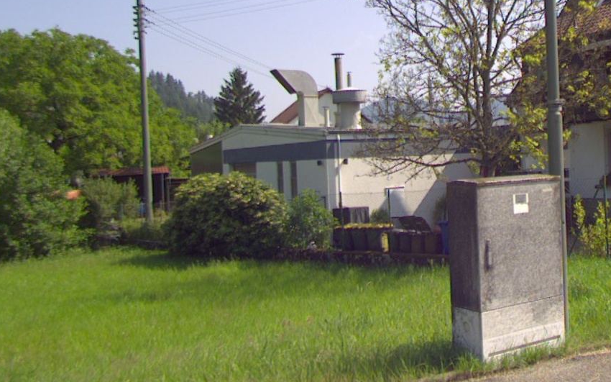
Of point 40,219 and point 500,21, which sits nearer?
point 500,21

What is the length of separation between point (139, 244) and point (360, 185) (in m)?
9.72

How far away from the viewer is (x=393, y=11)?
52.3 ft

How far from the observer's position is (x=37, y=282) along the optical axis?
20.4 m

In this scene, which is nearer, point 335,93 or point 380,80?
point 380,80

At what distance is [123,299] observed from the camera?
15.2 metres

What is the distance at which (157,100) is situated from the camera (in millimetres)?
53652

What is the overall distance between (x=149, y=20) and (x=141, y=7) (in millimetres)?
600

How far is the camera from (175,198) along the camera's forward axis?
25243 millimetres

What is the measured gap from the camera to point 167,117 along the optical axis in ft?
178

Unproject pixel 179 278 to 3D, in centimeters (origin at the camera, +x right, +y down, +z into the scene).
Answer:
(-320, 218, 1945)

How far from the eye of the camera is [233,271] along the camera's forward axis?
20065 millimetres

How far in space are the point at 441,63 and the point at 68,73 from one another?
115ft

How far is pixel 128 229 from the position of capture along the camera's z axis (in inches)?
1266

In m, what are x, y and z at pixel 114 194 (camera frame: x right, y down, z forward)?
(-8.97, 0.12, 36.07)

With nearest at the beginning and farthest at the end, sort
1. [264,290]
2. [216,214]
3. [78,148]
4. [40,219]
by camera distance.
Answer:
[264,290] < [216,214] < [40,219] < [78,148]

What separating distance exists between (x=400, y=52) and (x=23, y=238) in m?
18.6

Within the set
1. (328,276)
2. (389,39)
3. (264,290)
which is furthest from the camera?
(389,39)

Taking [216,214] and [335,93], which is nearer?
[216,214]

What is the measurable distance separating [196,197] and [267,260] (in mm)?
3505

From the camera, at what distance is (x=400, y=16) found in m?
18.4

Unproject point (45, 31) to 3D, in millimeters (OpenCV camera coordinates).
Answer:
(-17217, -10372, 50810)

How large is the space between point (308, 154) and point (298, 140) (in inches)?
39.7
